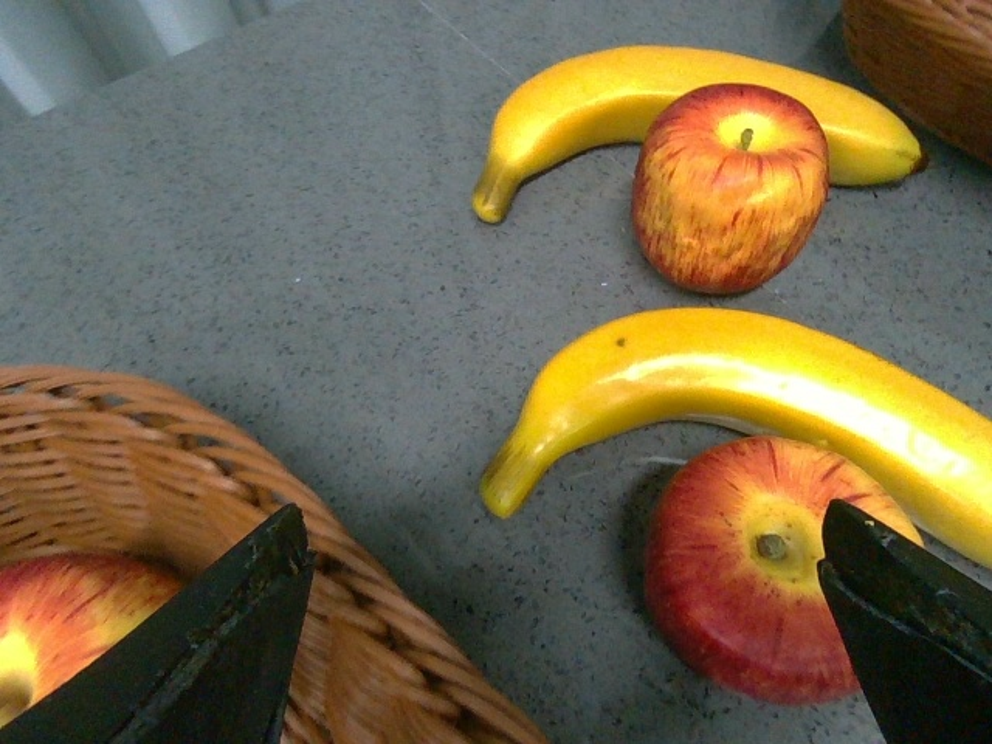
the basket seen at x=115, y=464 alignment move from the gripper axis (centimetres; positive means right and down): (-12, 4)
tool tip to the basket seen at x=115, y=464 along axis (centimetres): 6
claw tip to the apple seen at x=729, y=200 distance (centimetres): 15
